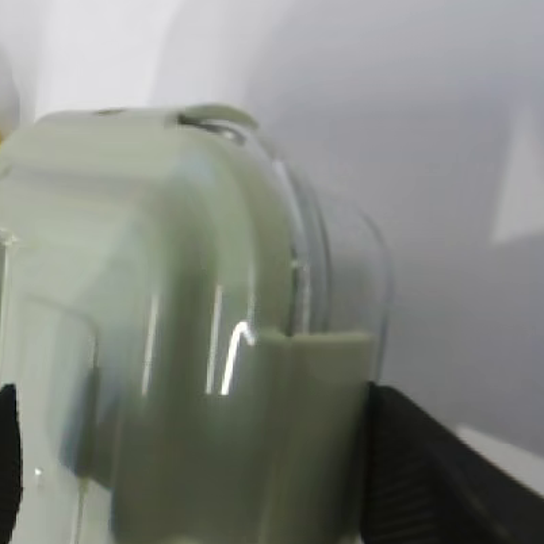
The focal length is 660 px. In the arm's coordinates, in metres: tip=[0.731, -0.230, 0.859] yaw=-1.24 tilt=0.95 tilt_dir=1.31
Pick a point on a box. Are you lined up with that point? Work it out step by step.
Box: at (173, 382)
Spot straight below the gripper: (182, 428)
Offset right in the picture ~ 0.012 m
Offset up in the picture ~ 0.011 m
Picture right, in the arm's axes = (cos(yaw), sin(yaw)) = (cos(-1.24), sin(-1.24)) = (0.325, -0.946)
Picture up, in the arm's axes = (-sin(yaw), cos(yaw)) = (0.946, 0.325)
Move = offset right * picture right + offset up * picture up = 0.012 * (0.325, -0.946) + 0.011 * (0.946, 0.325) = (0.014, -0.008) m
Target = tip + move = (0.731, -0.230) + (0.014, -0.008) = (0.745, -0.238) m
Length of the move = sqrt(0.014**2 + (-0.008)**2) = 0.016 m
Lined up (within 0.02 m)? 0.016 < 0.02, so yes
